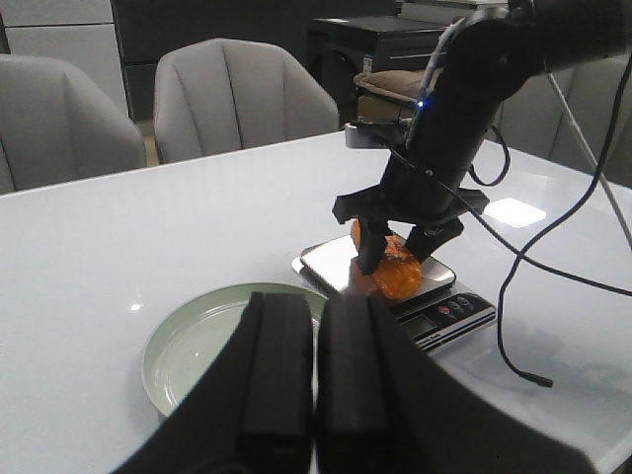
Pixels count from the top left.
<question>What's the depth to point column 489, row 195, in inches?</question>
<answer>31.8 inches</answer>
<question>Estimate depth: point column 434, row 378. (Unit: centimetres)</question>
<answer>8.1 centimetres</answer>
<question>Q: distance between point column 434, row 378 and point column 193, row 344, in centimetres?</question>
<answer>42.2 centimetres</answer>
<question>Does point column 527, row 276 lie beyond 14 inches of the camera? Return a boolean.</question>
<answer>True</answer>
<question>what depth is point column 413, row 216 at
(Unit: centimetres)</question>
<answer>43.2 centimetres</answer>
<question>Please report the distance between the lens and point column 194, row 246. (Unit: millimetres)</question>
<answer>653 millimetres</answer>
